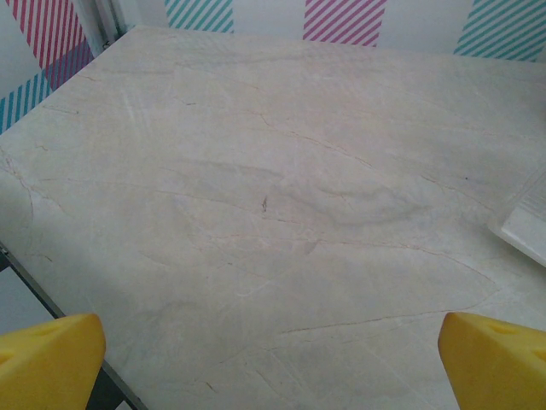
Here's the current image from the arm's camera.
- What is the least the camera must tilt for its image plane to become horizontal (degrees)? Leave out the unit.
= 42
